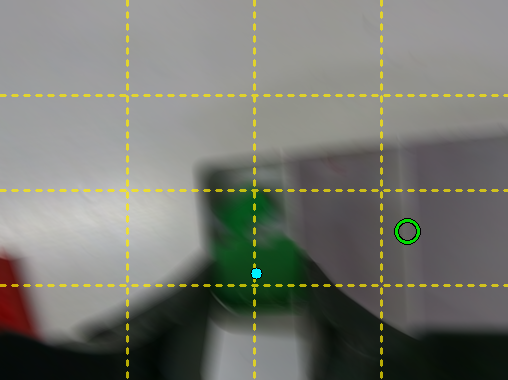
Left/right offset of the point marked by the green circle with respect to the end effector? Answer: right: 6.7 cm
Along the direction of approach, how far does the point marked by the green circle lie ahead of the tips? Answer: 2.4 cm
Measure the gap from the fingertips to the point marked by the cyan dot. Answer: 0.9 cm
